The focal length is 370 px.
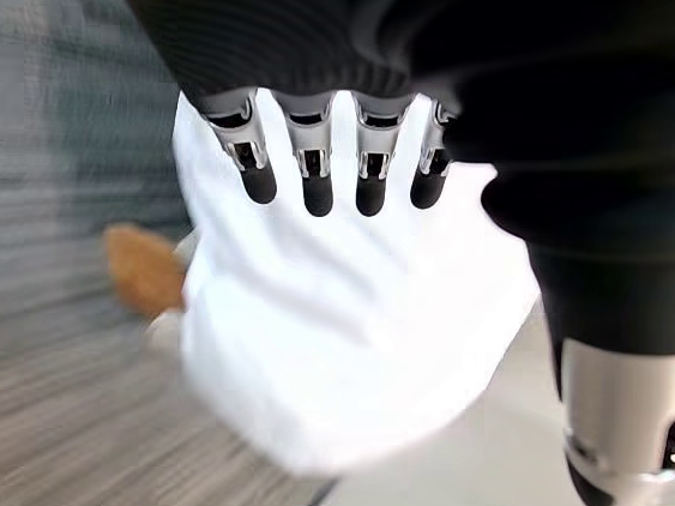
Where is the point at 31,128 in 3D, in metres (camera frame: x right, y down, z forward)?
(-0.405, -0.164, 0.512)

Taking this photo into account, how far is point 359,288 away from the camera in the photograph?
314mm

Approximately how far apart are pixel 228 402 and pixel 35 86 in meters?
0.478

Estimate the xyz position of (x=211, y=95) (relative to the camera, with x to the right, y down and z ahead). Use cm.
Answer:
(-2.9, -3.6, 9.0)

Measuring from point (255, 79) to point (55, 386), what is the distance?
766mm

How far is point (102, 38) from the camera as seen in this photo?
543 millimetres

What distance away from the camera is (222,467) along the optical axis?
1.006 m

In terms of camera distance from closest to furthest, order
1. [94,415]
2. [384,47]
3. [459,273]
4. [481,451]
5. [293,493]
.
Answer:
[384,47] < [459,273] < [94,415] < [481,451] < [293,493]

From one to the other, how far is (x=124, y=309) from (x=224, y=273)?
0.433 meters

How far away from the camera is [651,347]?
0.059m

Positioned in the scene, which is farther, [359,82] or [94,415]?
[94,415]

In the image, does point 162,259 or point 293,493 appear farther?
point 293,493

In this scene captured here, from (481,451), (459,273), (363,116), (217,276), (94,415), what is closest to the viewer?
(363,116)

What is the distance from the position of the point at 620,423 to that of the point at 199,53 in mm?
105

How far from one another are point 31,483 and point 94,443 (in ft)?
0.351

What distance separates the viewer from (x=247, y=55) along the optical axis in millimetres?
74

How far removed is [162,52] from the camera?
3.08 inches

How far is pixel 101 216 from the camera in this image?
0.605 metres

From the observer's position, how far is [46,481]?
0.661 metres

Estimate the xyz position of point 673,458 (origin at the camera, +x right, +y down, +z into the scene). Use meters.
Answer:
(0.060, 0.037, 0.064)

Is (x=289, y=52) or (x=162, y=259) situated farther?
(x=162, y=259)

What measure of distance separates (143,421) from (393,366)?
0.693m

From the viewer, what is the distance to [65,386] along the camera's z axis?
0.643 m
